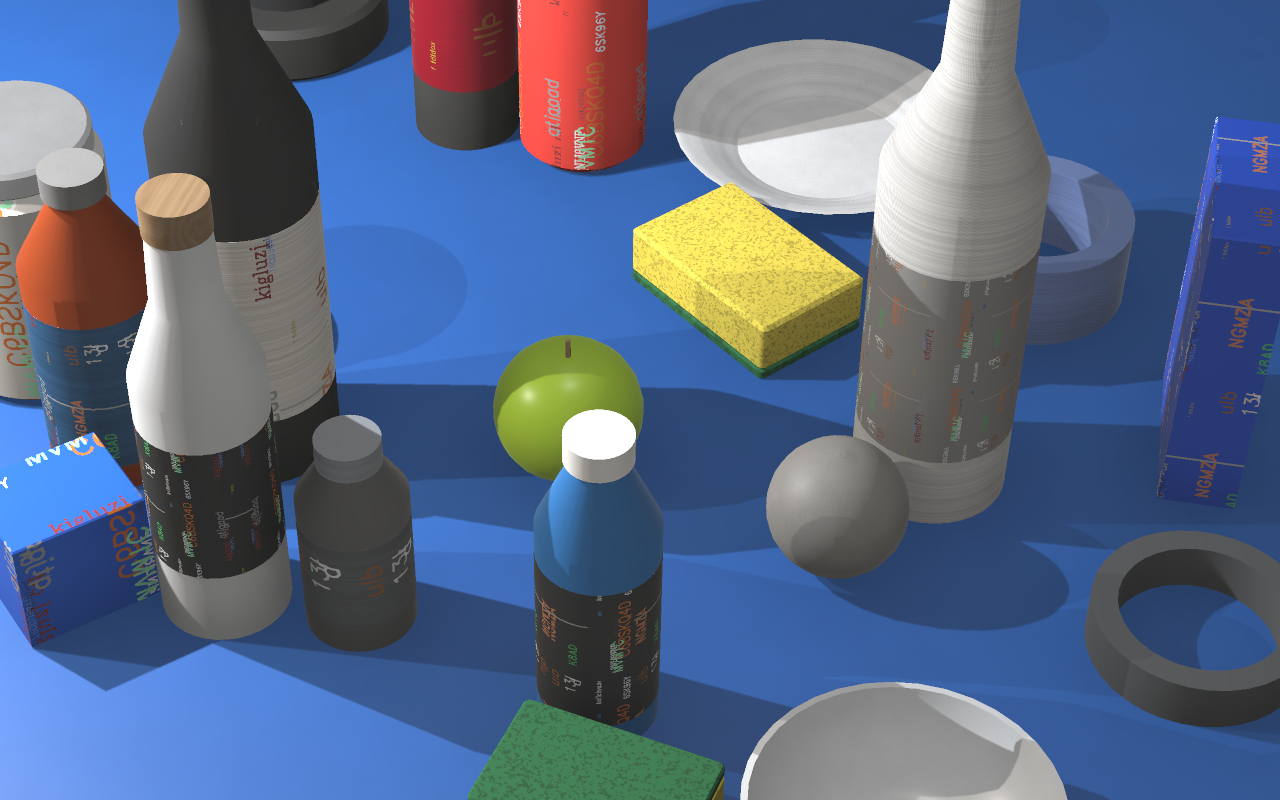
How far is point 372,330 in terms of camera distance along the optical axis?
1301 millimetres

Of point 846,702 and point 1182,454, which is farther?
point 1182,454

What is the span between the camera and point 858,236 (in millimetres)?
1366

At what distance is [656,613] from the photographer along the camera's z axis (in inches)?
41.57

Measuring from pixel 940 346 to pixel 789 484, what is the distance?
0.306 feet

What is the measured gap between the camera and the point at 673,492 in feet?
3.98

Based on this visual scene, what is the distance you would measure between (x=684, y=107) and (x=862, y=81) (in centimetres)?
11.4

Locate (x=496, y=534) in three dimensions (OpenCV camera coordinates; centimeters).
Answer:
(-6.9, 6.4, 118.9)

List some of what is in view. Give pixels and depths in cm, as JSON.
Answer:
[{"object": "bottle", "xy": [83, 304], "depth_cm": 113.0}]

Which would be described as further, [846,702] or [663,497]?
[663,497]

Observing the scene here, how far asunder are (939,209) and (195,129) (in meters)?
0.33

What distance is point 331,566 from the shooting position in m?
1.10

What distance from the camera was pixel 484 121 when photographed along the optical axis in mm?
1410

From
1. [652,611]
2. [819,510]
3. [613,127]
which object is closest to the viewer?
[652,611]

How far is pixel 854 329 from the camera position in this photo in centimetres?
130.4

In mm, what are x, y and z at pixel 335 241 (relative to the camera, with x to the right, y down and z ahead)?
(-166, -87, 1356)

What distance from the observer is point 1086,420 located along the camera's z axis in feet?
4.12

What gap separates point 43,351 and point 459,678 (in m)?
0.25
